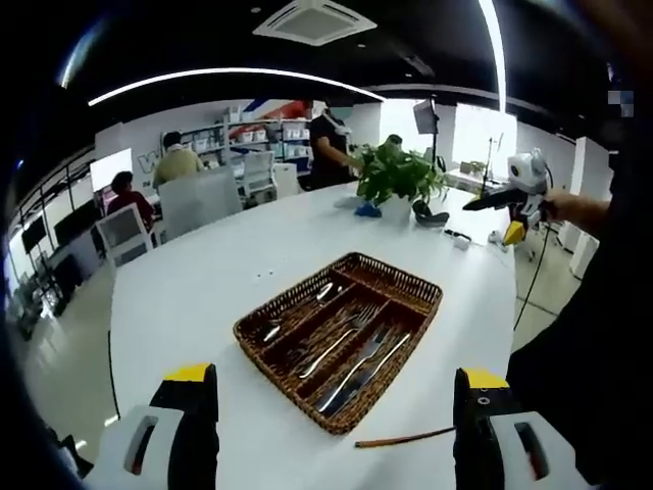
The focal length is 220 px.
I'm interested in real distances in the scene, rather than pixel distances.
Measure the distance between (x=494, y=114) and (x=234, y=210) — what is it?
18.489ft

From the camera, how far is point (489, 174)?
227.4cm

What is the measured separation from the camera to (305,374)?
309mm

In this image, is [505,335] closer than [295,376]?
No

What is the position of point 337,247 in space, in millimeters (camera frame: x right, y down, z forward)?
(-4, -52, 676)

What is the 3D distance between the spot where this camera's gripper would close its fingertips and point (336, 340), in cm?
25.9

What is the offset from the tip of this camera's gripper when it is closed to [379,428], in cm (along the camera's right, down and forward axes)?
(6.0, 18.1, 11.1)

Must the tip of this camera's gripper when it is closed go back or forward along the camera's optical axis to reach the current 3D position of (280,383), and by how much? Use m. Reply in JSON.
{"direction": "forward", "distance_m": 0.130}

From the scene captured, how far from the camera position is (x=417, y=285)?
46.0cm

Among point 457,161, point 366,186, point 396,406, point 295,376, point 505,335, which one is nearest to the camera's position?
point 396,406

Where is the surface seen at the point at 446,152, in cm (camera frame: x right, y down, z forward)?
(269.3, -278.1, 435.5)

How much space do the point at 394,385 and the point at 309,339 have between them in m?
0.168

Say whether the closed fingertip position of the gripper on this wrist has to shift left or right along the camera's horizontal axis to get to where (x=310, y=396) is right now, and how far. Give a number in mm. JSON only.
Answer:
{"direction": "left", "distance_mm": 39}

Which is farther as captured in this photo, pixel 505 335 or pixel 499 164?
pixel 499 164

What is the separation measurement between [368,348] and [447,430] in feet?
0.653

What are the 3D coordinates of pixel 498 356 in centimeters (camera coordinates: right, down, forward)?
(31.9, 18.4, 31.1)

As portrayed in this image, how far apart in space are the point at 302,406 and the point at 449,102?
6102mm

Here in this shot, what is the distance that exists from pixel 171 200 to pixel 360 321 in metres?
1.140

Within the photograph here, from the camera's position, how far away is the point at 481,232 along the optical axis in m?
0.833

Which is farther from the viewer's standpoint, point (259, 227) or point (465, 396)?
point (259, 227)

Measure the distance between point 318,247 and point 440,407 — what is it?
55.0 centimetres

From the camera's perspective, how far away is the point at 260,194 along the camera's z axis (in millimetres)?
2664

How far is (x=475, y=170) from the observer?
3.221m

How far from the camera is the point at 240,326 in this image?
1.125 feet

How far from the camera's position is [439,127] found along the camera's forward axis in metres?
4.204

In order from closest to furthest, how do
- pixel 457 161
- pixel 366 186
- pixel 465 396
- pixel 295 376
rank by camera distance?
1. pixel 465 396
2. pixel 295 376
3. pixel 366 186
4. pixel 457 161

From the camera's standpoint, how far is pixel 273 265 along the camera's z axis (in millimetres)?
580
